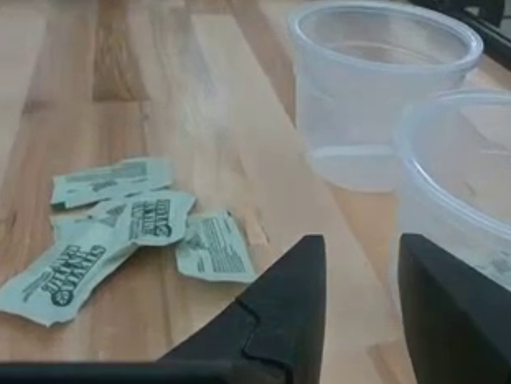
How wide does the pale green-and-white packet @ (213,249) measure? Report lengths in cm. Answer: 3.3
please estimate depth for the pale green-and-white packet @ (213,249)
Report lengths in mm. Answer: 264
